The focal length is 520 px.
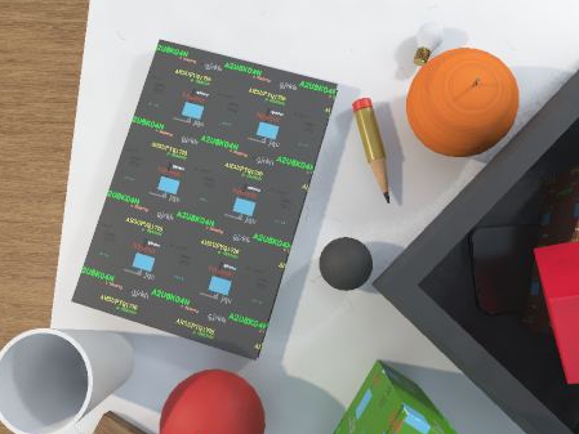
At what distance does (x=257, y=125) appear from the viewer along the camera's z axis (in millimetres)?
440

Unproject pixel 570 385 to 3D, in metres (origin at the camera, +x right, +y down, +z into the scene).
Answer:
(0.220, 0.132, 0.407)

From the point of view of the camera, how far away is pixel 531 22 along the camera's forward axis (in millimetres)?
448

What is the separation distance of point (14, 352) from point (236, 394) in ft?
0.511

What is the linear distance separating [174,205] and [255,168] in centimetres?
7.6

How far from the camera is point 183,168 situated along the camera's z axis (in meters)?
0.441

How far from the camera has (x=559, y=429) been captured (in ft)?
0.970

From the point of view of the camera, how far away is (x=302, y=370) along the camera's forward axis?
0.428 metres

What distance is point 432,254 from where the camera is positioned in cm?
31.3

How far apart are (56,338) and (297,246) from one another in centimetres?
19.9

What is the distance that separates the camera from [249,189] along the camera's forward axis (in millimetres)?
434

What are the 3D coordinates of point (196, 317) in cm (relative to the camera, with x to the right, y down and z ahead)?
(-7.6, 8.2, 42.5)

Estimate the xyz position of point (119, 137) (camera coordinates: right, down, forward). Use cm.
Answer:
(-15.3, -7.2, 46.7)

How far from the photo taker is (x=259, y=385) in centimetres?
43.0

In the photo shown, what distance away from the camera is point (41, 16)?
1459mm
